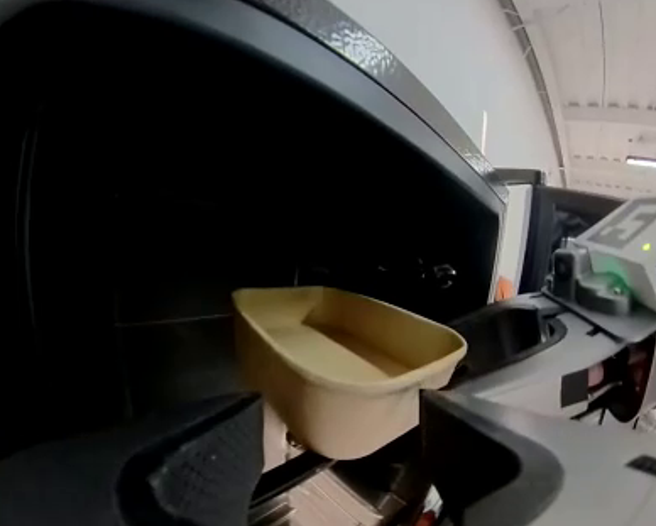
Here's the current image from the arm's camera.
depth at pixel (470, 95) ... 34.4 inches.
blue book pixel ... Blue book not visible.
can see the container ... Yes.
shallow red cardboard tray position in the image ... Not in the image.
